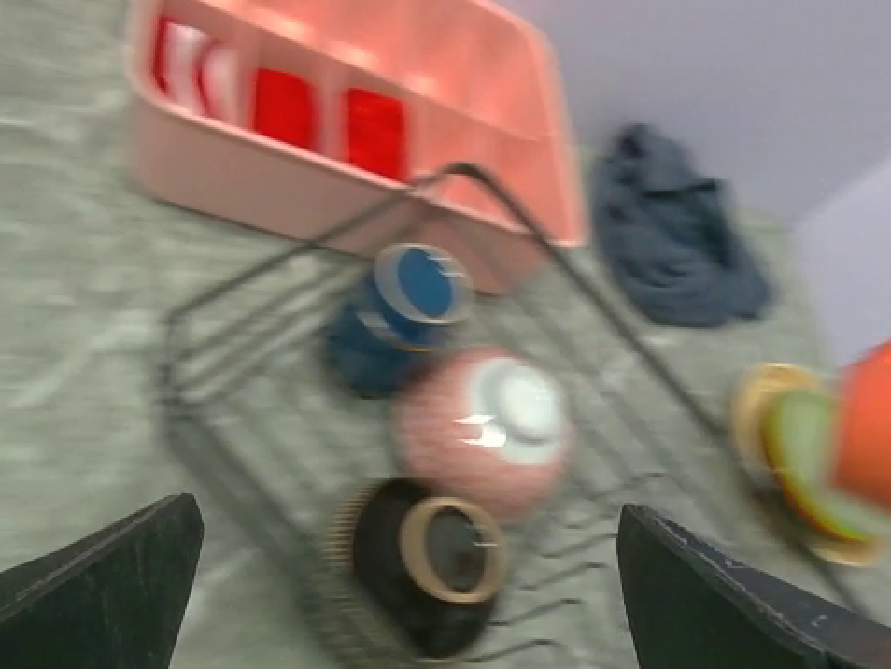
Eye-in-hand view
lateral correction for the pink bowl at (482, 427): right
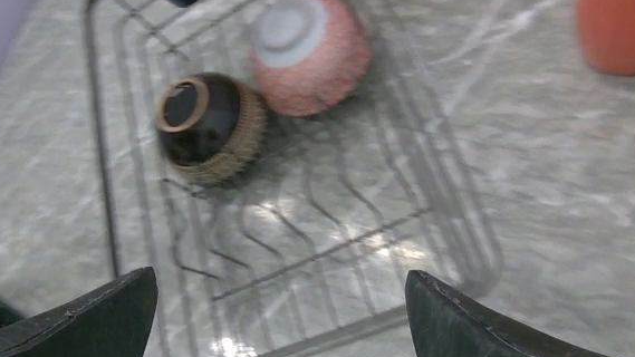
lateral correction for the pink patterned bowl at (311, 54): right
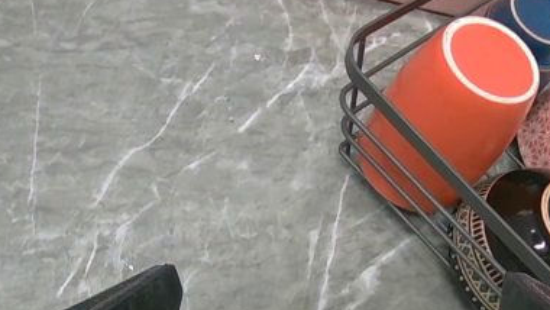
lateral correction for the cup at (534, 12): right
